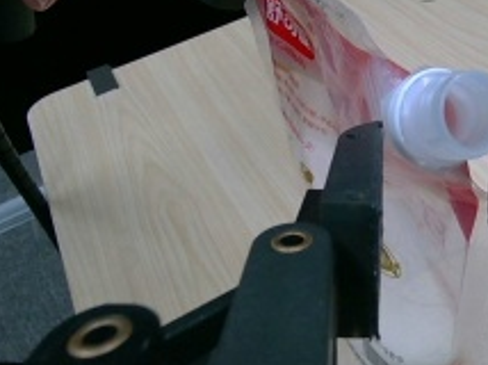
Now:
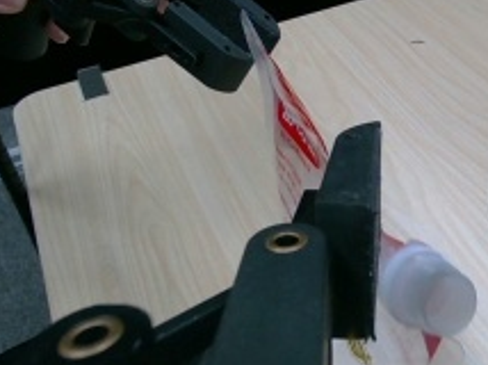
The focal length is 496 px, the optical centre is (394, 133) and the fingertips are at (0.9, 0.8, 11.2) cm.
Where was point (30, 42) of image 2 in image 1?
[14, 21]
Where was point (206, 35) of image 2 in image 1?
out of view
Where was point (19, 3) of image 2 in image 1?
out of view
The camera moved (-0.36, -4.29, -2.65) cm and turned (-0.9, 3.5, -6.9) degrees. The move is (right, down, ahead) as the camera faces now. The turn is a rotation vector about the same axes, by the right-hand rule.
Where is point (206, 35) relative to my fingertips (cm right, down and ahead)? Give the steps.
Match in image 1: out of view, so can't triangulate
Estimated depth ≈ 19.9 cm
Right of the camera = (x - centre x) · depth / focal length = (206 - 394) · 19.9 / 496 = -7.5 cm
Down from the camera = (y - centre y) · depth / focal length = (35 - 133) · 19.9 / 496 = -3.9 cm
Offset = (right, down, depth) - fingertips = (-7.5, -3.9, 19.9) - (0.9, 0.8, 11.2) = (-8.4, -4.7, 8.7) cm
Between the fingers? no
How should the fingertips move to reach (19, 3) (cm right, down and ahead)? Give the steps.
Match in image 1: out of view, so can't triangulate
Estimated depth ≈ 18.8 cm
Right of the camera ≈ -14.4 cm
Down from the camera ≈ -5.0 cm
Offset = (right, down, depth) - fingertips = (-14.4, -5.0, 18.8) - (0.9, 0.8, 11.2) = (-15.3, -5.8, 7.6) cm
Between the fingers? no
